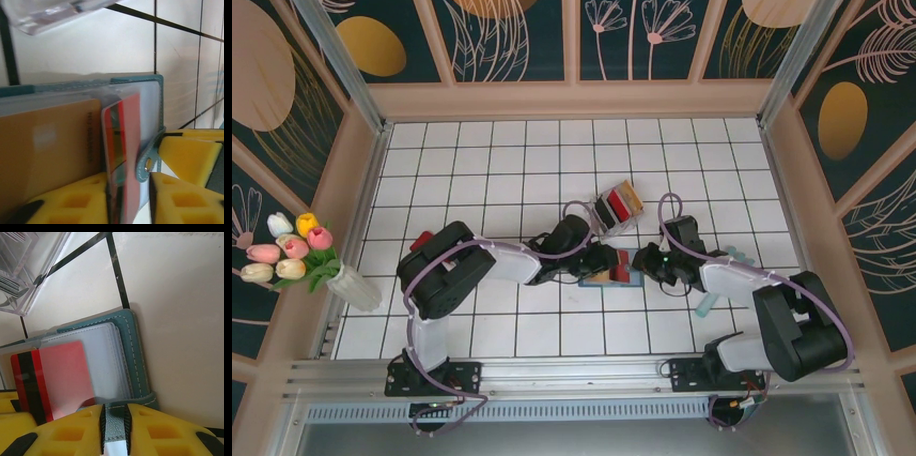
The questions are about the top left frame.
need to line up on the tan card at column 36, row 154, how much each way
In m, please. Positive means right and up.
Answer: -0.03, 0.03
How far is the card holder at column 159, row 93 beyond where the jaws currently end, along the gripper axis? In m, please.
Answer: 0.07
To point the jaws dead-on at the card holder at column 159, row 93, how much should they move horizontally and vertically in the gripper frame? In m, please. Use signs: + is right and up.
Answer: 0.02, 0.02
